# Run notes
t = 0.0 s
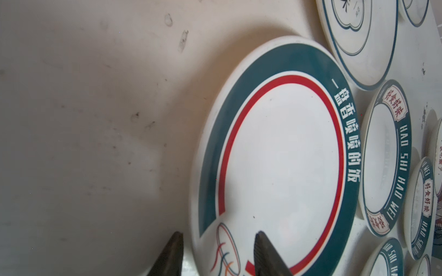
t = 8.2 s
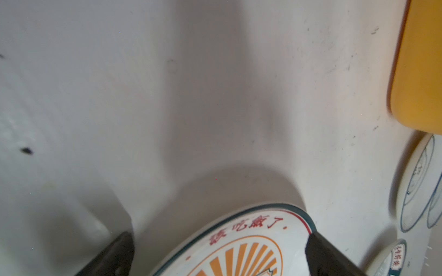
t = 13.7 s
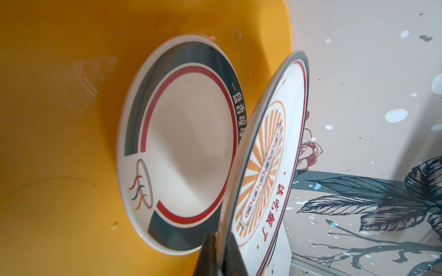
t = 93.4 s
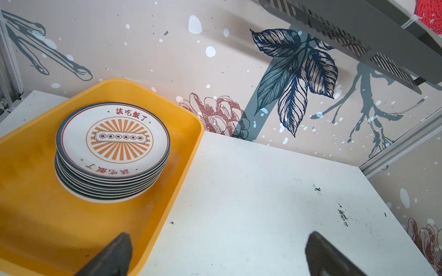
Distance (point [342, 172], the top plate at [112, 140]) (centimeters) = 78
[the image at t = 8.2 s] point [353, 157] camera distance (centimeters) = 19
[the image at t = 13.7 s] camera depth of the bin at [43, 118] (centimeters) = 9
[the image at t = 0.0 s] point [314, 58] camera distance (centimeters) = 13
